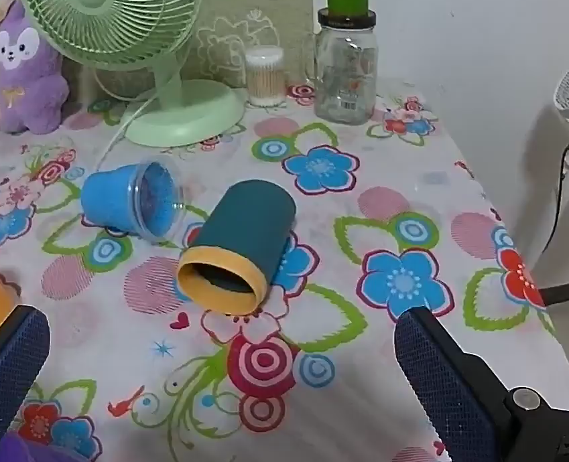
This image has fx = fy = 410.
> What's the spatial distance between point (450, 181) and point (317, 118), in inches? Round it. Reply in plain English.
Point (317, 118) lies at a distance from point (450, 181) of about 8 in.
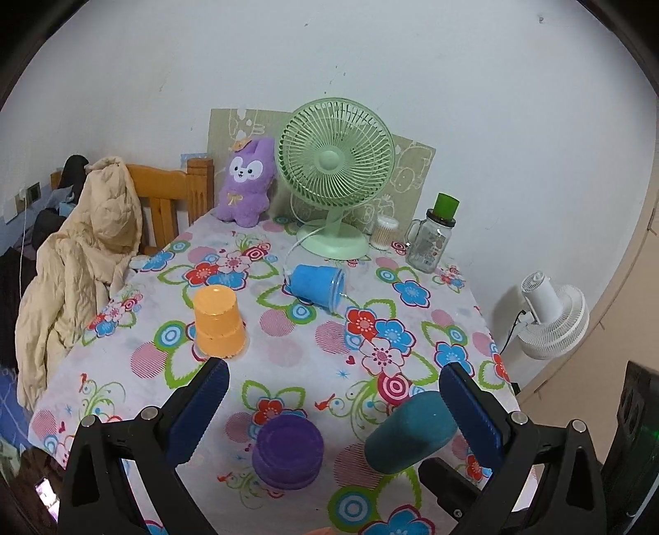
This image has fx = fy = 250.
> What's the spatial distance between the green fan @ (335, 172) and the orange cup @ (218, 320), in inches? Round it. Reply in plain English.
The orange cup @ (218, 320) lies at a distance from the green fan @ (335, 172) of about 12 in.
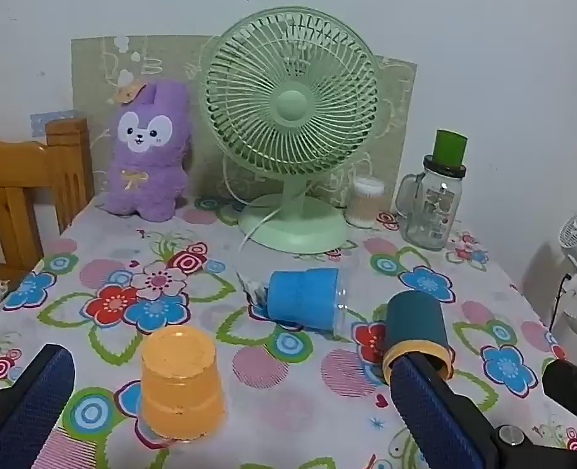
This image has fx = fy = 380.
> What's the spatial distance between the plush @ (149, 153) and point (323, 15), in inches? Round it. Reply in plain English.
Point (323, 15) lies at a distance from the plush @ (149, 153) of about 13 in.
